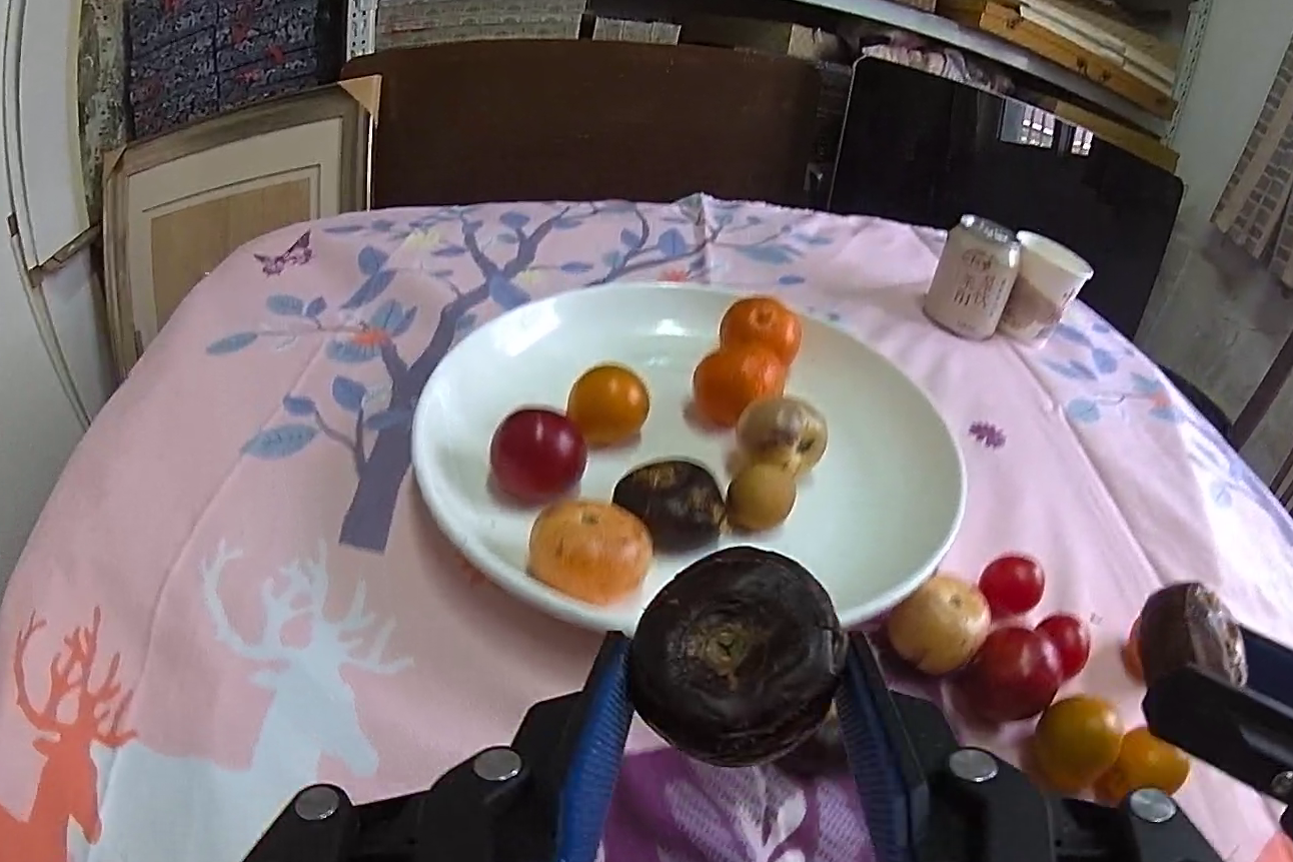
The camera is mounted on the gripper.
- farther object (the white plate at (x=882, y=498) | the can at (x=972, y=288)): the can
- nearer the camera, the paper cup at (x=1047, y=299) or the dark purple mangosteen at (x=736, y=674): the dark purple mangosteen
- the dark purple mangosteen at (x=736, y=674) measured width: 4 cm
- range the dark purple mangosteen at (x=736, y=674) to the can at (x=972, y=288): 43 cm
